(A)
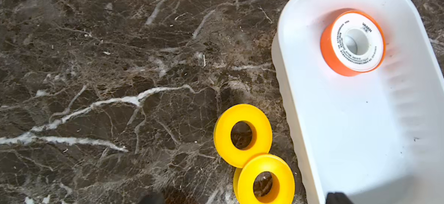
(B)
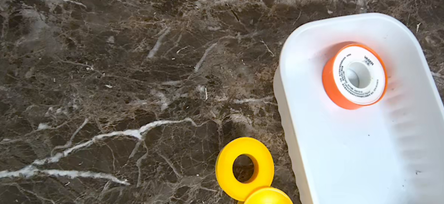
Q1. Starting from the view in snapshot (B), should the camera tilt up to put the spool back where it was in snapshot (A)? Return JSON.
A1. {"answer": "no"}

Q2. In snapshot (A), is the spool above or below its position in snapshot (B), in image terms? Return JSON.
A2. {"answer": "above"}

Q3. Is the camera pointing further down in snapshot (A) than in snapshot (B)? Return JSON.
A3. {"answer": "yes"}

